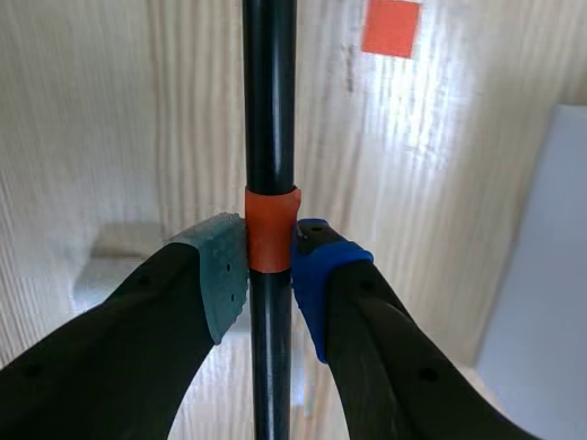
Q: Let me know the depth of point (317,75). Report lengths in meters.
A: I'd estimate 0.165 meters.
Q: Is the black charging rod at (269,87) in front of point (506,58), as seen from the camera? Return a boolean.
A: True
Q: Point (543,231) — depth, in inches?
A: It's roughly 7.5 inches from the lens.
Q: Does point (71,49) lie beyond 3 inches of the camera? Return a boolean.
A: True
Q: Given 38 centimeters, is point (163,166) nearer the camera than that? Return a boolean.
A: True
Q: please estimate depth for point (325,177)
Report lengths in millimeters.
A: Its depth is about 185 millimeters.
